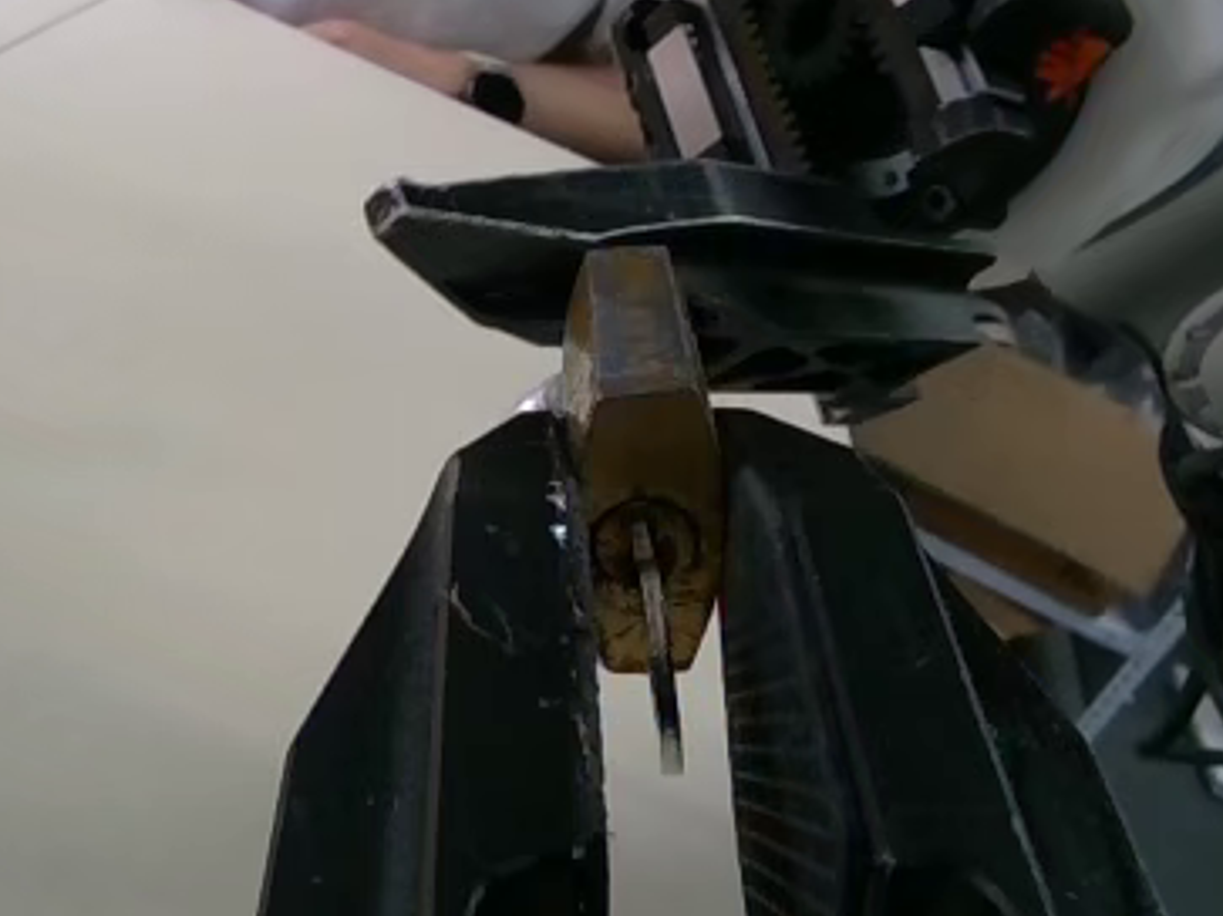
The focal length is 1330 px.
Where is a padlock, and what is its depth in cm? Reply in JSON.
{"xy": [641, 442], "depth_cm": 9.4}
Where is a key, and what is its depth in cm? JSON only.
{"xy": [655, 638], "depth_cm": 9.3}
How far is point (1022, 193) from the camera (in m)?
0.15
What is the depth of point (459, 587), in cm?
7.4
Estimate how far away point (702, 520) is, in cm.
9.4
